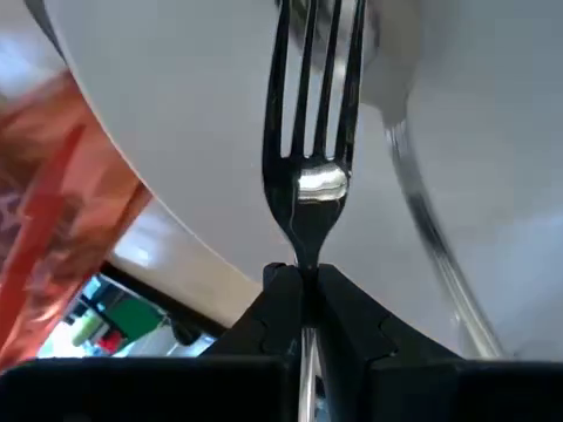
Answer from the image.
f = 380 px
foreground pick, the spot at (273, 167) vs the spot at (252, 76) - the spot at (273, 167)
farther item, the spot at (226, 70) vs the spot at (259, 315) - the spot at (226, 70)
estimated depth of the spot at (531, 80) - 9.8 cm
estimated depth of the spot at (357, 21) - 8.9 cm
